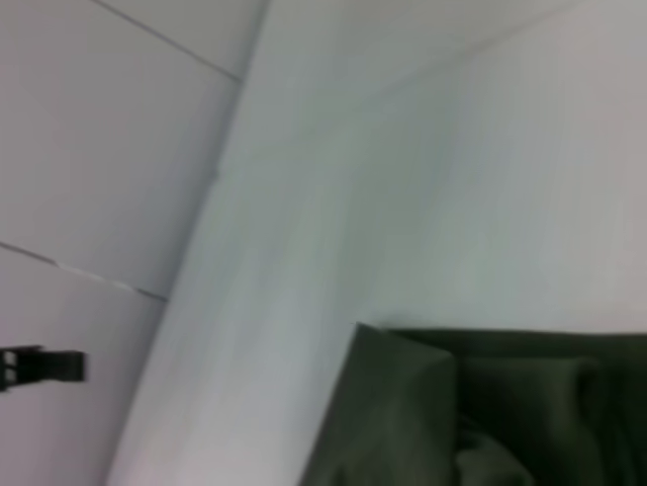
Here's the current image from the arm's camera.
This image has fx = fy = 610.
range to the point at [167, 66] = 39.6 in.
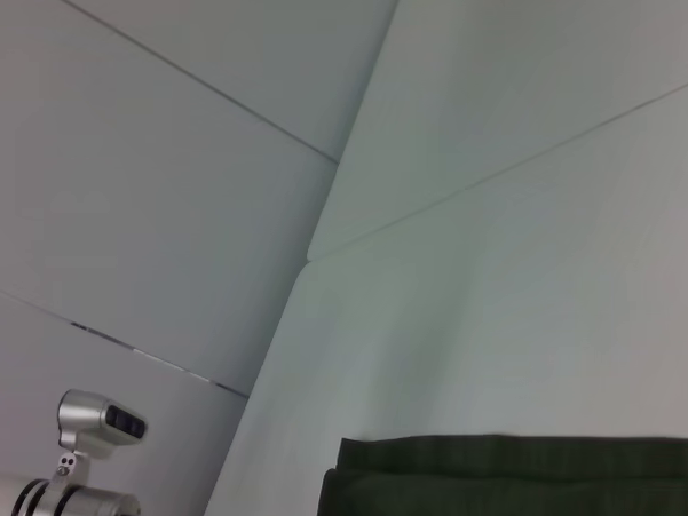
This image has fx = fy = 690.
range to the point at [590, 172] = 20.0 in.
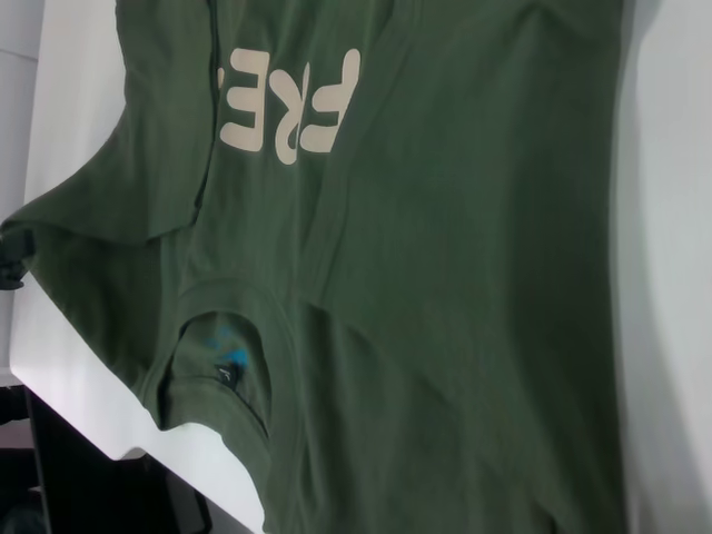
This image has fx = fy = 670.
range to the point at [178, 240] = 17.8 in.
